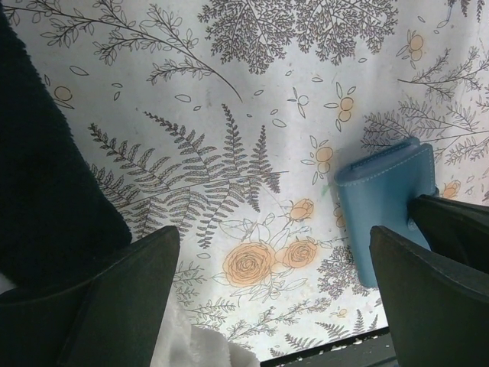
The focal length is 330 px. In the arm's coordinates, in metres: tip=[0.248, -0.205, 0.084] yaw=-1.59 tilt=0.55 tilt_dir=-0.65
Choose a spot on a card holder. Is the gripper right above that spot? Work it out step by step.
Card holder: at (387, 179)
Spot straight below the gripper: (238, 170)
Gap right in the picture ≈ 0.096 m
Gap up in the picture ≈ -0.009 m
Picture right, in the arm's axes = (cos(yaw), sin(yaw)) = (cos(-1.59), sin(-1.59)) = (-0.019, -1.000)
Picture up, in the arm's axes = (-sin(yaw), cos(yaw)) = (1.000, -0.019)
Move = gap right × picture right + gap up × picture up = 0.096 × (-0.019, -1.000) + (-0.009) × (1.000, -0.019) = (-0.011, -0.096) m
New position = tip + move = (0.248, -0.205) + (-0.011, -0.096) = (0.237, -0.301) m
Distance to move = √((-0.011)² + (-0.096)²) = 0.097 m
Lined up (within 0.02 m)? 0.097 ≥ 0.02, so no
